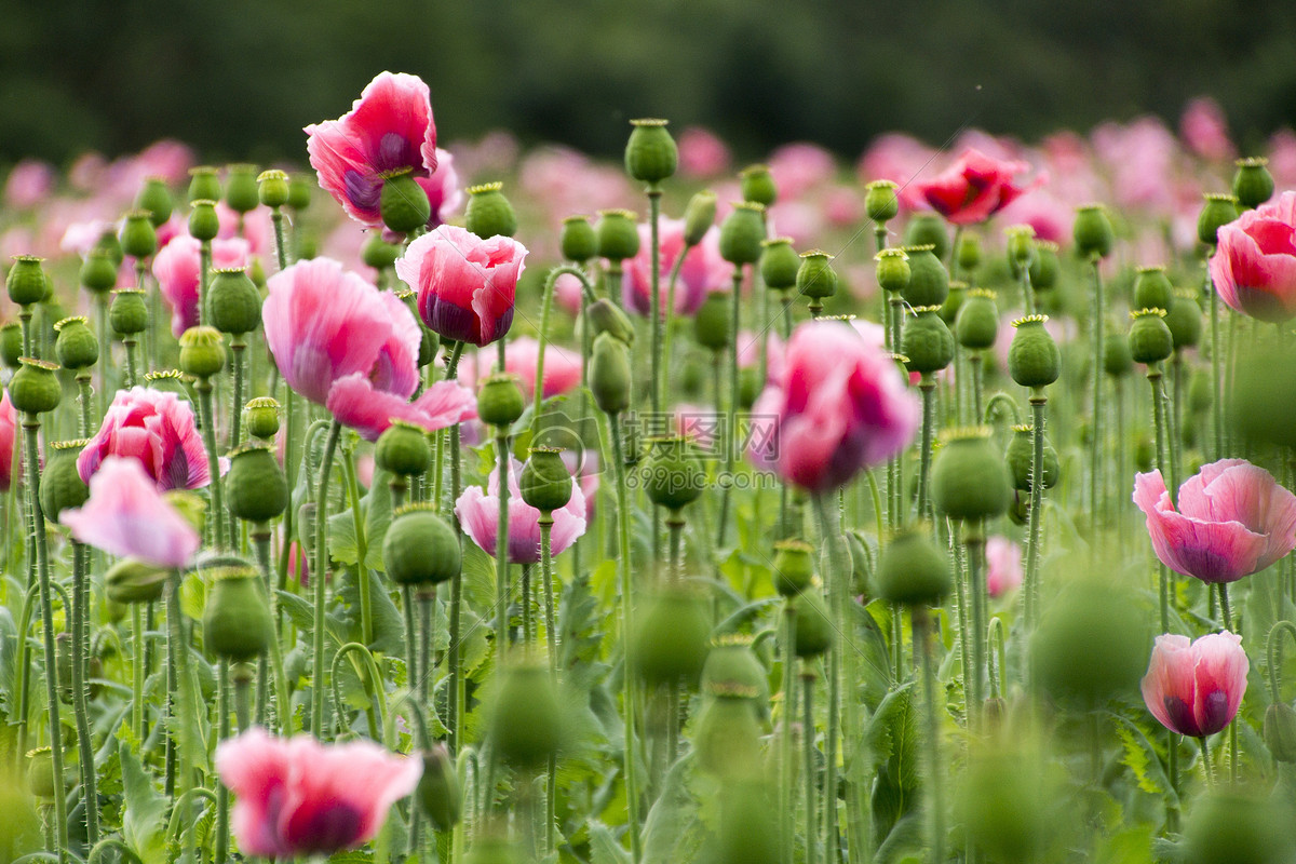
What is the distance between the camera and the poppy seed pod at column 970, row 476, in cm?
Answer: Around 95.7 cm.
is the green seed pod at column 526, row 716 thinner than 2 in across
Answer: Yes.
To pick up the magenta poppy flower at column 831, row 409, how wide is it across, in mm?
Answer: Around 72 mm.
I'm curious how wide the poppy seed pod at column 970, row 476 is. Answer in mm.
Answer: Around 36 mm.
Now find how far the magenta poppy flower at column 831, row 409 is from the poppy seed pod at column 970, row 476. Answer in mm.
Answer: Around 96 mm.
